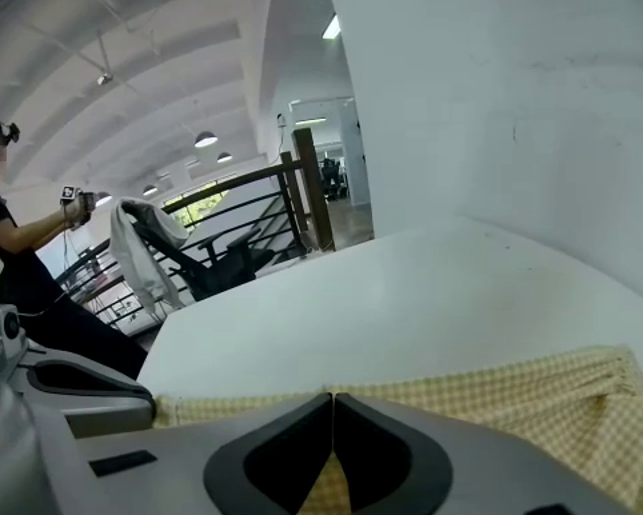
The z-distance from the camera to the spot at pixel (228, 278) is 1.26 m.
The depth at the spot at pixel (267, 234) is 2.28 m.
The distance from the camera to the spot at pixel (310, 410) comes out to 0.08 m.
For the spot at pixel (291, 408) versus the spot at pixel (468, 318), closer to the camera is the spot at pixel (291, 408).
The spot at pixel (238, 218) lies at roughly 2.04 m from the camera.
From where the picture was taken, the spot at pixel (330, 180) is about 5.05 m away.
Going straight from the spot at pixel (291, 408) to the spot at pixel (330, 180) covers 5.36 m.
